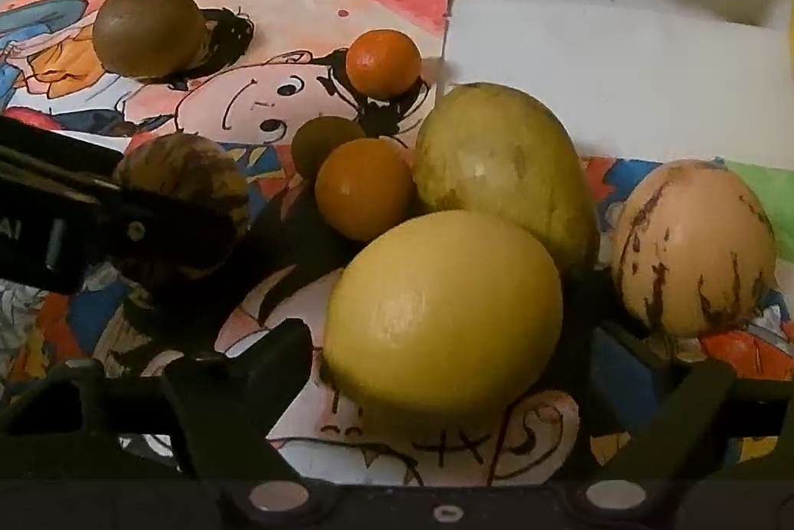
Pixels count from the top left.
Wider than 0.031 metres? I mean the yellow fruit located at column 443, row 319. Return a boolean.
Answer:
True
